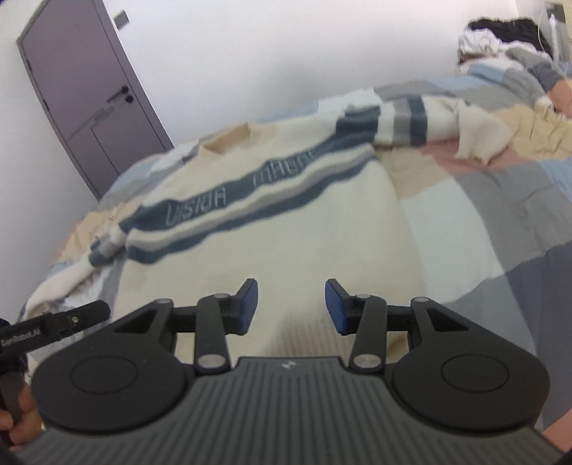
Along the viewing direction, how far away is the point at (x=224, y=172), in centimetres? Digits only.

54.3

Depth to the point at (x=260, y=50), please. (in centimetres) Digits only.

101.6

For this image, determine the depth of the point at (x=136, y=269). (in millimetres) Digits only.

365

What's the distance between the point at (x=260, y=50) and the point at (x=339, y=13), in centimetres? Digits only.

39.9

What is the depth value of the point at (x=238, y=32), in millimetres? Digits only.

957

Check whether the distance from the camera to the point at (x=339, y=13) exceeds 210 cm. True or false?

False

